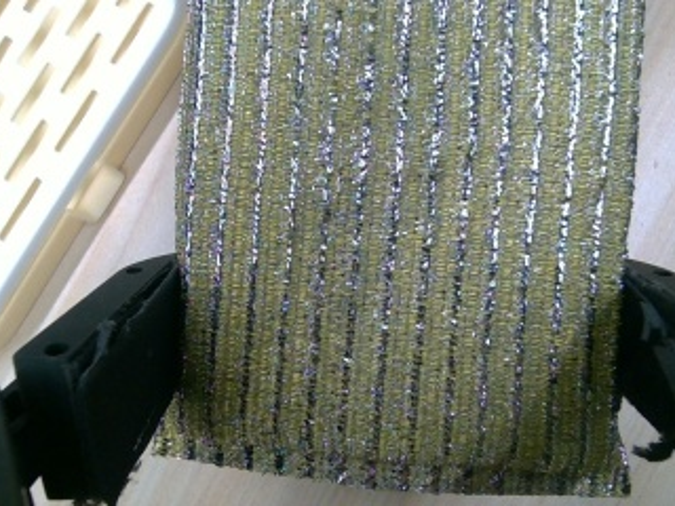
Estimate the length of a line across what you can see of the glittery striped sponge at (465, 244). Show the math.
True size: about 7.7 cm
Edge pixels: (178, 235), (625, 249)
Size in the image = sqrt((625 - 178)^2 + (249 - 235)^2) = 447 px
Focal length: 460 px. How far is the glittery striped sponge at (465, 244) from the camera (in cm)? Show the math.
Depth = focal length * true size / size in the image = 460 * 7.7 / 447 = 7.9 cm
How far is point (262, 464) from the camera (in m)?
0.082
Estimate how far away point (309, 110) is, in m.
0.078
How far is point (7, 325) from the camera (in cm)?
14.4
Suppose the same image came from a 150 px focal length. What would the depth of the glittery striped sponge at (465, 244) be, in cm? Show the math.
Depth = focal length * true size / size in the image = 150 * 7.7 / 447 = 2.6 cm
